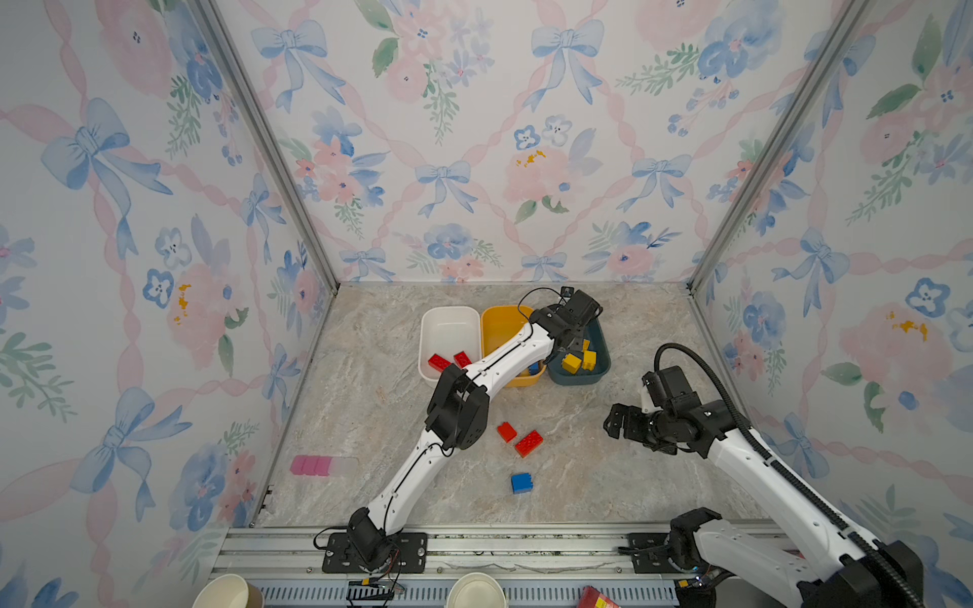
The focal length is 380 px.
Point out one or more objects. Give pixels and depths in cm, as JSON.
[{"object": "blue lego brick", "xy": [523, 482], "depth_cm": 84.4}, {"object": "small red lego brick", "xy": [508, 432], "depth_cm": 91.3}, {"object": "yellow lego brick cube", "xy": [571, 364], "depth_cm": 101.2}]
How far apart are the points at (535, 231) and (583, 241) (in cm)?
15.0
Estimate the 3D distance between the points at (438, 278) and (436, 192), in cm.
31.1
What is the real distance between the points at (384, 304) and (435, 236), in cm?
26.4
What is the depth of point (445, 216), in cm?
107.4
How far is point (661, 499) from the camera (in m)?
0.825
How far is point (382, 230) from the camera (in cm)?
111.0
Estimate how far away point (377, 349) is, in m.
1.074
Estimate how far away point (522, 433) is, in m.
0.916
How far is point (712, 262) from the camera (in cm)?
116.2
